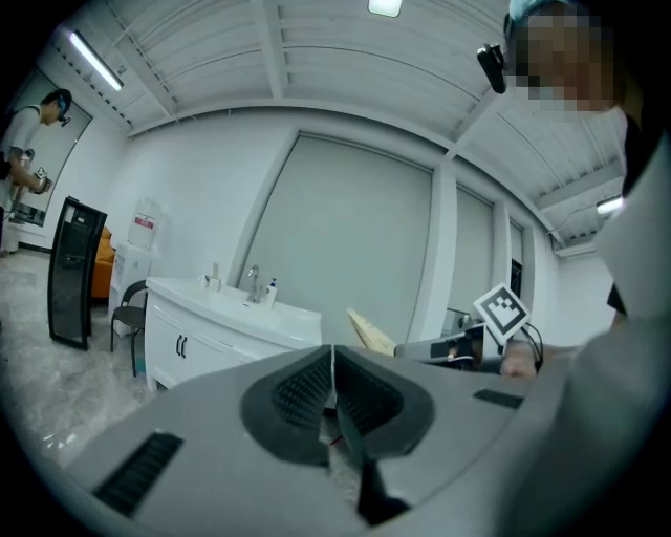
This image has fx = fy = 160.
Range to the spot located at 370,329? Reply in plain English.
The depth is 234mm.

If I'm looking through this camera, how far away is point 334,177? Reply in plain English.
I'd say 1406mm.

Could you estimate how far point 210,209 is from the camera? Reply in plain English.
Depth: 1125mm.

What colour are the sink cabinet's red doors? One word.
White

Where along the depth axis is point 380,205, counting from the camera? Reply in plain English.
About 1404mm from the camera.

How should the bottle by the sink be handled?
Grip gently, keep it upright

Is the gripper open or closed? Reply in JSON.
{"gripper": "closed"}

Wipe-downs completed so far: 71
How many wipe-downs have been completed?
71 wipe-downs

